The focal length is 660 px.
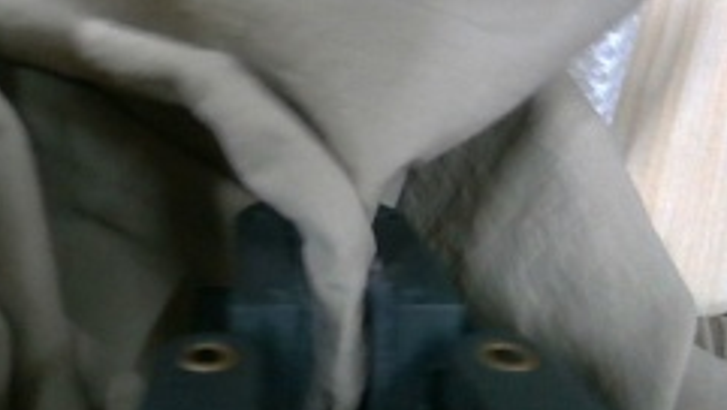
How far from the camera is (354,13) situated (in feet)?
0.286

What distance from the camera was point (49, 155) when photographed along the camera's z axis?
9.6 centimetres

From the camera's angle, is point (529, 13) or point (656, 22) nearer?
point (529, 13)

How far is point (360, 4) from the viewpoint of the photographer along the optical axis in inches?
3.44

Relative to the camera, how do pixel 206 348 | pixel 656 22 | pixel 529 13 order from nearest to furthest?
pixel 206 348
pixel 529 13
pixel 656 22

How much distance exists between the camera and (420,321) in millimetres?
80

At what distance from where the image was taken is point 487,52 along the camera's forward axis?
0.091 metres

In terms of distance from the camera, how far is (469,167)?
0.101m

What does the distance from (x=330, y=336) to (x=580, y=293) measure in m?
0.036

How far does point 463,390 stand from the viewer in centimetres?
7.0

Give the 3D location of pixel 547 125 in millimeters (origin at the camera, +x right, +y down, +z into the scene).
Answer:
(26, -11, 99)

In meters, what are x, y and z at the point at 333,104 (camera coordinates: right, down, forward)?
(-0.004, -0.014, 0.088)

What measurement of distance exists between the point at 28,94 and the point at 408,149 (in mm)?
57

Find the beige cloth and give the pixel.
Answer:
(79, 73)

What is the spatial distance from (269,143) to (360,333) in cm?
2.7

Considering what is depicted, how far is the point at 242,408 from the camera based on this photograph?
6.2cm

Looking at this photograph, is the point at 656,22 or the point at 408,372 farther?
the point at 656,22

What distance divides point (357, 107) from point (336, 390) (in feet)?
0.121
